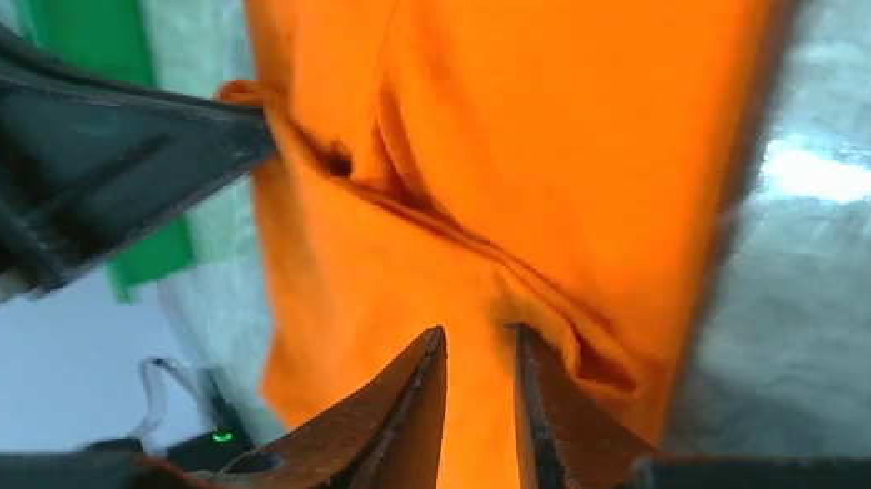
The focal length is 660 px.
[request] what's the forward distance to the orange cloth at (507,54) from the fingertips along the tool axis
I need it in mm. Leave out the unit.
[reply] 28
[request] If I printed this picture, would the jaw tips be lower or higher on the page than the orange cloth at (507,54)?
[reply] lower
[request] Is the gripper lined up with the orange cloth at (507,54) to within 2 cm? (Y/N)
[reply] N
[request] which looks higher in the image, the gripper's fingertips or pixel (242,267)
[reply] pixel (242,267)
